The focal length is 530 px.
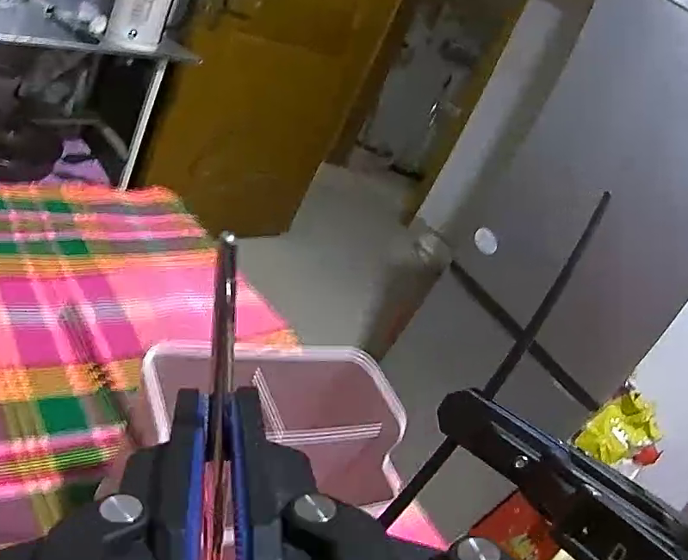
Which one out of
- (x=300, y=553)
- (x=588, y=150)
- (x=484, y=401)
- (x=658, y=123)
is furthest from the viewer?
(x=588, y=150)

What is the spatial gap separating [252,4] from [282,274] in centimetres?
101.7

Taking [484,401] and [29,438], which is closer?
[484,401]

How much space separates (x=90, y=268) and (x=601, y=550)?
0.493 metres

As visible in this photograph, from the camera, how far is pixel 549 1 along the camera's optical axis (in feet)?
8.054

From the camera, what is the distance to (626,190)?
952 mm

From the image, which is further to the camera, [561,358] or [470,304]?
[470,304]

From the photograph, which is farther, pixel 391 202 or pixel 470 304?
pixel 391 202

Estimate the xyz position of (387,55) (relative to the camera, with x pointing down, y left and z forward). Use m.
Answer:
(-1.451, -0.344, 3.273)

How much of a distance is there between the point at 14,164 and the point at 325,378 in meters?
1.192

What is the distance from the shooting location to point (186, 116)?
1.518 metres

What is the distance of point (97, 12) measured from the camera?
1.197m

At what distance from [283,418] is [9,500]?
18.7 centimetres

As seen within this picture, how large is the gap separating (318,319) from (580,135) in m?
1.184

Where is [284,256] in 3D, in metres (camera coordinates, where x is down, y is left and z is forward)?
(-0.097, 0.243, 2.168)

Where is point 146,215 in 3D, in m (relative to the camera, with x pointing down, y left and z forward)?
(-0.079, 0.238, 0.609)

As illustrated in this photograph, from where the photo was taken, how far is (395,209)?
3406mm

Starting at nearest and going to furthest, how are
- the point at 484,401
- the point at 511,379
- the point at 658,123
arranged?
1. the point at 484,401
2. the point at 658,123
3. the point at 511,379

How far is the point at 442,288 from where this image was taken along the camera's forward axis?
1236mm

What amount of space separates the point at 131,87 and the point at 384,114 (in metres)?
2.476

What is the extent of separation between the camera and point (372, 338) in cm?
201.1

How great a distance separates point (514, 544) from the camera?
4.076ft

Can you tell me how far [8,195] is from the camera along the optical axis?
501mm
